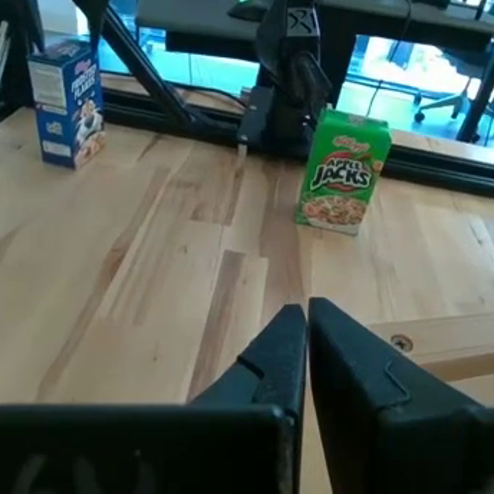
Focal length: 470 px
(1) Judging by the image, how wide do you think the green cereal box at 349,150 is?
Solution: 7.2 centimeters
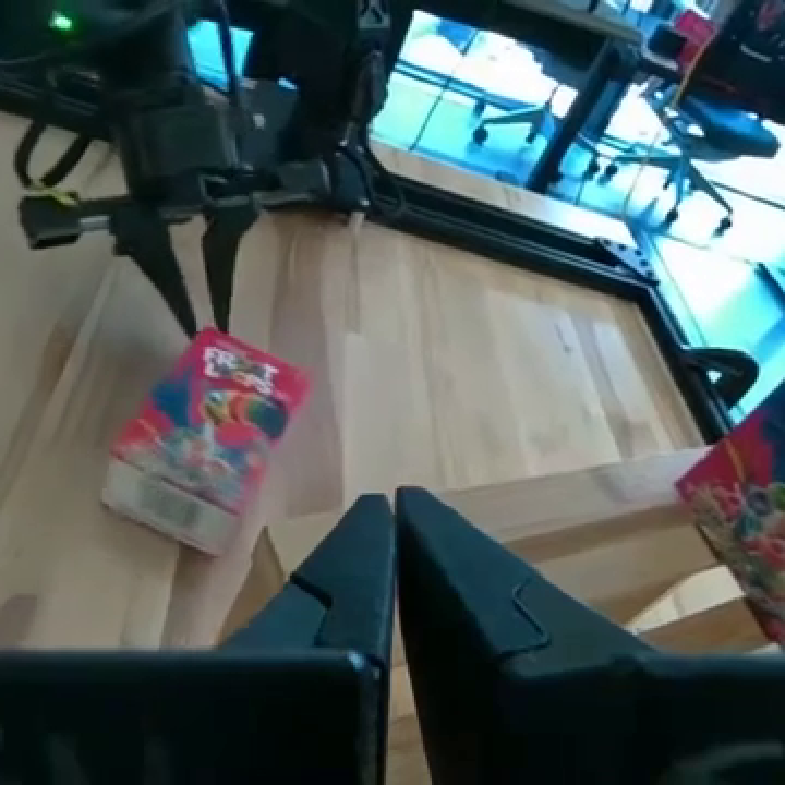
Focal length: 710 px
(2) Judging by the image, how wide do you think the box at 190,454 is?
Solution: 7.0 centimeters
